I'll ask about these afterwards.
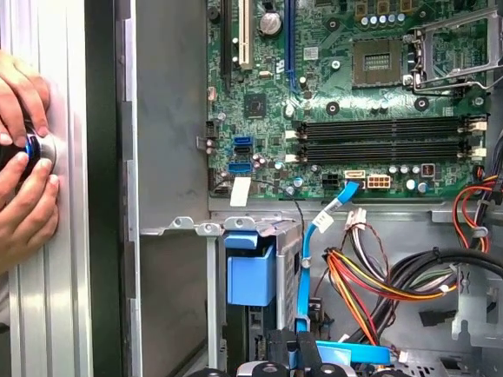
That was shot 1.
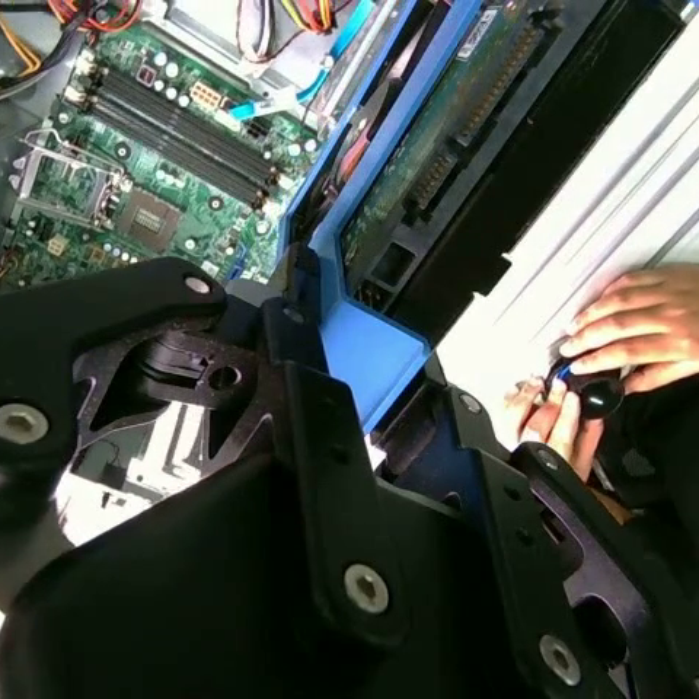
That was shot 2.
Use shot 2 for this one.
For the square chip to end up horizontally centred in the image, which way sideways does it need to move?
right

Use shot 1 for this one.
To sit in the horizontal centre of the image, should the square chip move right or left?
left

